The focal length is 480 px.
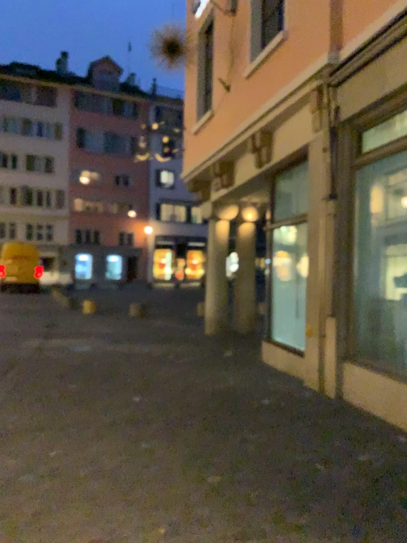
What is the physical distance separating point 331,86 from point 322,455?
3.63m

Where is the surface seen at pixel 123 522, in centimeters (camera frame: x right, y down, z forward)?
(-42, 131, 252)

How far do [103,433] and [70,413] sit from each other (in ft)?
2.28

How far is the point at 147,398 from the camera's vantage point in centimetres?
501

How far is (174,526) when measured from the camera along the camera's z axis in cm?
247

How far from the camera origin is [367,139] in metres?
4.72

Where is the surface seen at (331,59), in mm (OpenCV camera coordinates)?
(1298, -2148, 4837)

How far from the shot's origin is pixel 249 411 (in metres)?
4.52

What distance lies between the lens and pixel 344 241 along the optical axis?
4.94 metres

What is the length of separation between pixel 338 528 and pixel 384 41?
3721 millimetres

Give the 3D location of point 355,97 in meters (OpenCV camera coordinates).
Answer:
(1.45, -1.66, 4.55)

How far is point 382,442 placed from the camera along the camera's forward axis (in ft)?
11.9

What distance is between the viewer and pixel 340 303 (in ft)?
16.2

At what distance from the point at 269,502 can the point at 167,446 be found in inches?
42.8

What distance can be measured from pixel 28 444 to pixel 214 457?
144 centimetres

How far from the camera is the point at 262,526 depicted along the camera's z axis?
247 centimetres

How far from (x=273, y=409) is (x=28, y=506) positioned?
249 centimetres

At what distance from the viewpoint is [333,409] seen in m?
4.58
